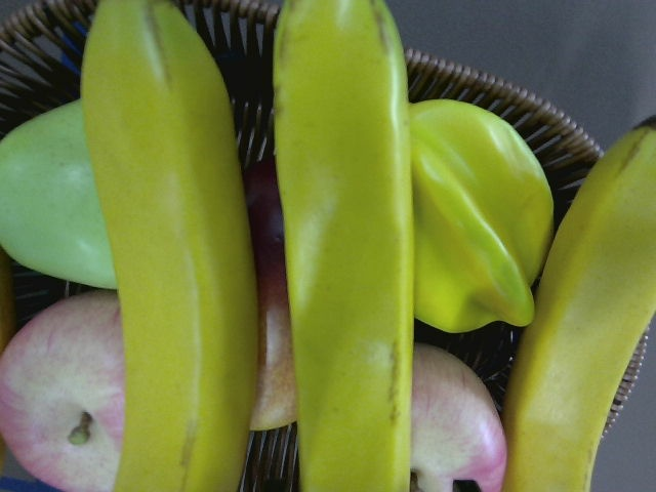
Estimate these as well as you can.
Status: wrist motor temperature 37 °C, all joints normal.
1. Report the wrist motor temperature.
37 °C
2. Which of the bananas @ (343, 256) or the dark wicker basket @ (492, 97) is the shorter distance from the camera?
bananas
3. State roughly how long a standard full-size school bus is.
A full-size school bus is roughly 11 to 14 metres long.
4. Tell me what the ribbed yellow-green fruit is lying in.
The ribbed yellow-green fruit is lying in a wicker basket.
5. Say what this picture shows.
It shows a close view of bananas, pink and white apple-like fruits, a smooth green fruit and a ribbed yellow-green fruit in a dark wicker basket.
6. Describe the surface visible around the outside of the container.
A plain grey surface
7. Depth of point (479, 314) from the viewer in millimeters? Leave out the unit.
186
